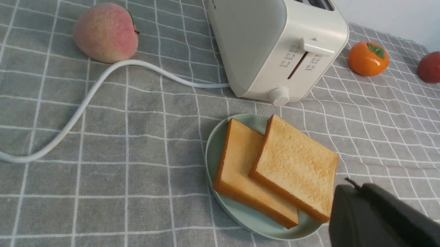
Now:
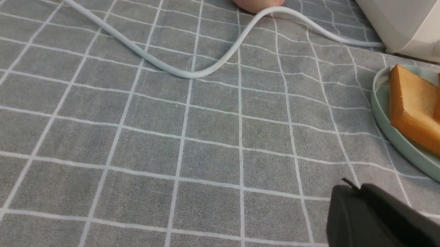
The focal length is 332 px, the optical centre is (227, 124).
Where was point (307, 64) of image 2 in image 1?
[153, 122]
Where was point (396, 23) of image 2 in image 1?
[238, 72]
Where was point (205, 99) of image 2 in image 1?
[41, 184]
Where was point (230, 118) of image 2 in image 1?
[65, 203]
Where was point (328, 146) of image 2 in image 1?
[159, 212]
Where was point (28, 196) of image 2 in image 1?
out of view
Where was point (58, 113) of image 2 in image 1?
out of view
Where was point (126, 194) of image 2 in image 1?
out of view
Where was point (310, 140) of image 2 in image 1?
[143, 210]
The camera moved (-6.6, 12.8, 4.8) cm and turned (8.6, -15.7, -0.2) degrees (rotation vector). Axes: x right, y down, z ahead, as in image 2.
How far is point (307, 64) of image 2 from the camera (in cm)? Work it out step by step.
Same point in image 1: (153, 122)
Lens distortion: small
With the camera's turn undone = (153, 122) rotated by (-8.6, 15.7, 0.2) degrees = (245, 172)
Shift in y = 172 - 64 = 108 px
Pixels from centre = 172 - 124 = 48 px
Depth = (focal length · move down - pixels from centre · move ahead) / shift = (332 · 12.8 - 48 · 4.8) / 108 = (4249.6 - 230.4) / 108 = 4019.2 / 108 = 37.2 cm
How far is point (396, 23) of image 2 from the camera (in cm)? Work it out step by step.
Same point in image 1: (238, 72)
Lens distortion: small
With the camera's turn undone = (238, 72) rotated by (-8.6, 15.7, 0.2) degrees = (332, 121)
Shift in y = 121 - 23 = 98 px
Pixels from centre = 121 - 124 = -3 px
Depth = (focal length · move down - pixels from centre · move ahead) / shift = (332 · 12.8 - (-3) · 4.8) / 98 = (4249.6 - (-14.4)) / 98 = 4264 / 98 = 43.5 cm
